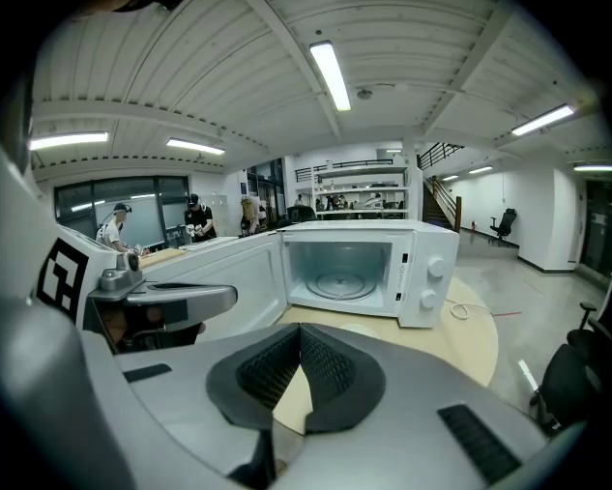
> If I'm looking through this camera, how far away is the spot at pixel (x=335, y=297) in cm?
41.8 cm.
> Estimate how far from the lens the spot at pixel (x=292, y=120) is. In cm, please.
236.3 cm.
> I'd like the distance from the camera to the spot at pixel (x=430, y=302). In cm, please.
25.9 cm.
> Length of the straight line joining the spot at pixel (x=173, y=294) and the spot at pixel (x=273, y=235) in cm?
29.1 cm.
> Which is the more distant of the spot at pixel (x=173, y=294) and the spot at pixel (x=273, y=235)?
The spot at pixel (x=273, y=235).
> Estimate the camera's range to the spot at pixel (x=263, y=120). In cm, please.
222.0 cm.
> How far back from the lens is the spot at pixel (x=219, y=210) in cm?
381.7 cm.
